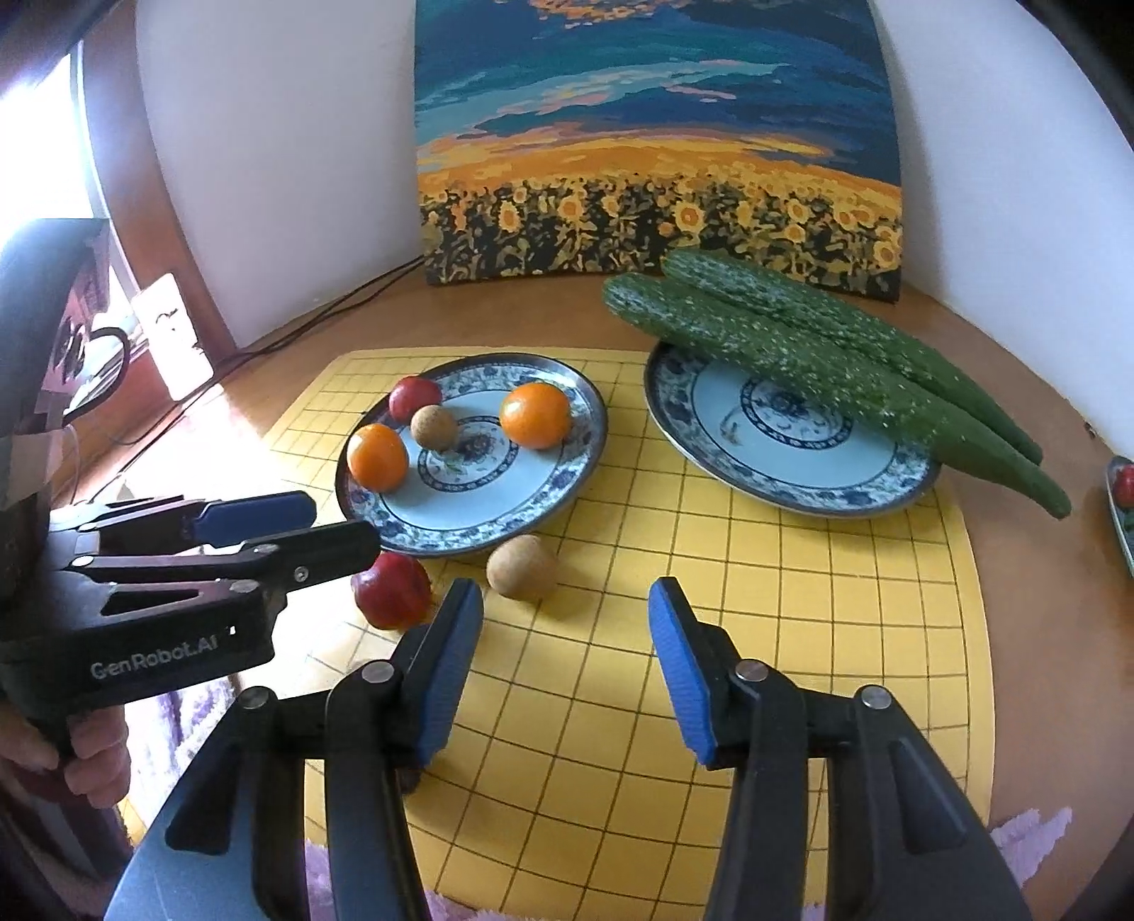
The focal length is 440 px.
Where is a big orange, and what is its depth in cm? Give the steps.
Pixel: (537, 411)
Endpoints: (499, 415), (570, 415)
Apparent size = 570 - 499 = 71 px
Physical size ≈ 3.5 cm
Distance = focal length * physical size / apparent size = 440 * 3.5 / 71 = 21.7 cm
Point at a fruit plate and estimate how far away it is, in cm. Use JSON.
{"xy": [470, 496], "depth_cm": 20.8}
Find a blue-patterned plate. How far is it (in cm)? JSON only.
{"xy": [789, 452], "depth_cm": 19.8}
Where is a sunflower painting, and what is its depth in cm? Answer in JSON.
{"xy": [588, 135], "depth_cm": 31.6}
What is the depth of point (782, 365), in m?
0.19
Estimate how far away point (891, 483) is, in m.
0.17
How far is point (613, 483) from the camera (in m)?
0.21
